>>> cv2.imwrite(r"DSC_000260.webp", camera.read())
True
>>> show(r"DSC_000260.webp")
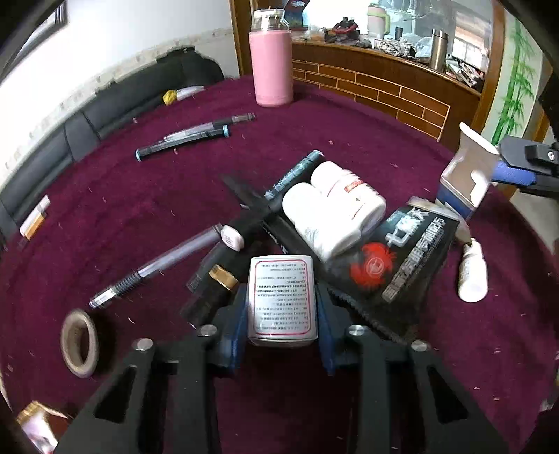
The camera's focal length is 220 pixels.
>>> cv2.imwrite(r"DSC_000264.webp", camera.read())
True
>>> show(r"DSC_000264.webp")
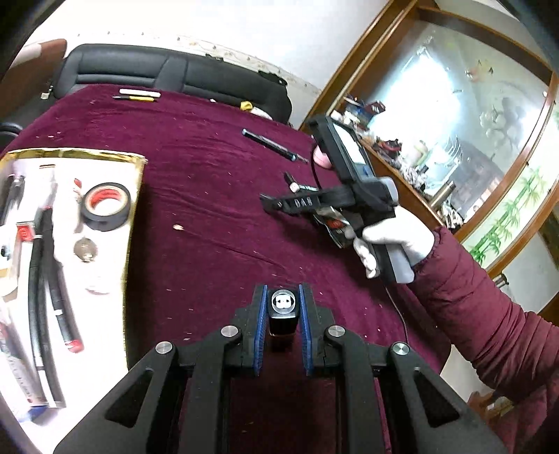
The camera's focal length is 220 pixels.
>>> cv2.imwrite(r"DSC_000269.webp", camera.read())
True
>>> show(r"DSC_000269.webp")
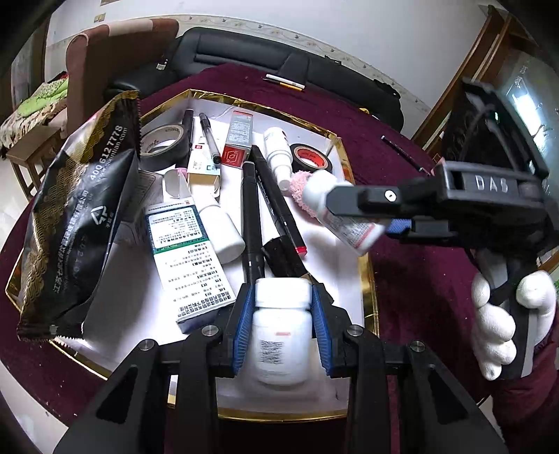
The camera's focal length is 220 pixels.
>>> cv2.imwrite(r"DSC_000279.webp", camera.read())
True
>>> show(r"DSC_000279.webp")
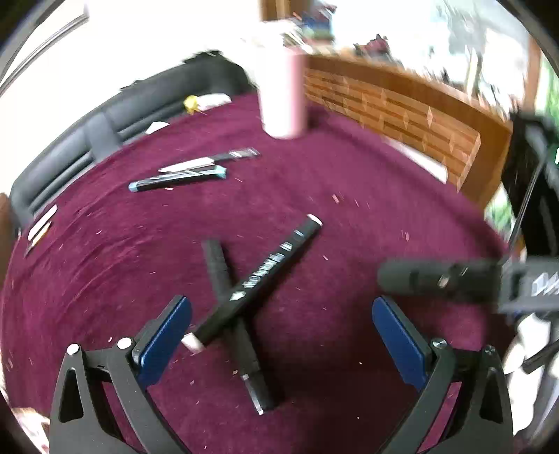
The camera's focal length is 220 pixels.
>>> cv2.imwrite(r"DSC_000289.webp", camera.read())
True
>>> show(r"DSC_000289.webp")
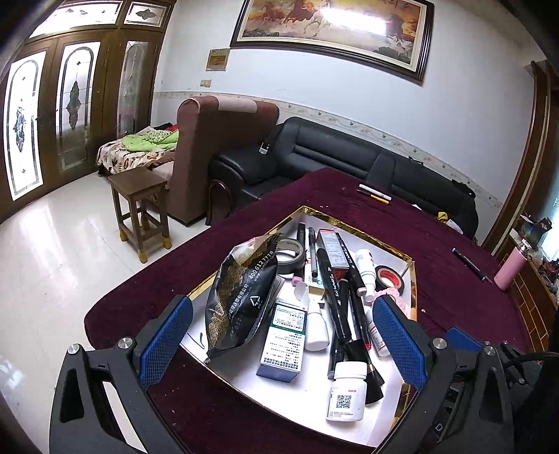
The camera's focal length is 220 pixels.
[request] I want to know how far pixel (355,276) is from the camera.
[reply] The camera is 10.9 inches from pixel (355,276).
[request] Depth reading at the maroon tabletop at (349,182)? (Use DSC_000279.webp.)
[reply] The depth is 9.1 inches.
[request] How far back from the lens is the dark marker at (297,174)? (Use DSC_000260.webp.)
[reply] Maybe 6.7 inches.
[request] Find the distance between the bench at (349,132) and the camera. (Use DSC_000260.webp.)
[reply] It's 10.0 inches away.
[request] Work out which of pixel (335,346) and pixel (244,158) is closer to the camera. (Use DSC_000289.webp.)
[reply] Pixel (335,346), by the look of it.
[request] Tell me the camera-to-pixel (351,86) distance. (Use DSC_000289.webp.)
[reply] Depth: 52.6 inches.
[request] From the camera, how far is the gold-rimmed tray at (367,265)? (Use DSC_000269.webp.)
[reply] Roughly 5.8 inches from the viewpoint.
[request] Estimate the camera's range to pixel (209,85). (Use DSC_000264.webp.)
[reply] It's 42.9 inches away.
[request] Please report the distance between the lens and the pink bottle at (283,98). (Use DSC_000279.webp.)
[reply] 10.1 inches.
